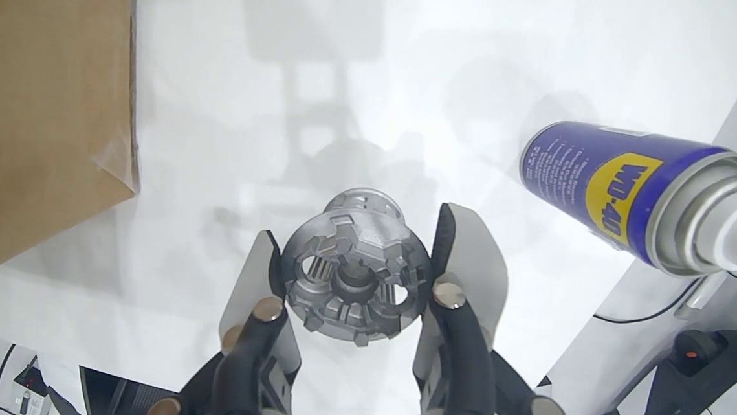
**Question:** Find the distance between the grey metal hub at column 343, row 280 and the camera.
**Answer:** ~11.6 centimetres.

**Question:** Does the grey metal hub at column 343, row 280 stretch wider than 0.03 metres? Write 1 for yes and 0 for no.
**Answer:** 1

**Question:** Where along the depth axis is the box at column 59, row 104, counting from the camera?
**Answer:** ~12.1 centimetres.

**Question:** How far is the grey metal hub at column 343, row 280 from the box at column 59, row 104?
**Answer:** ~13.8 centimetres.

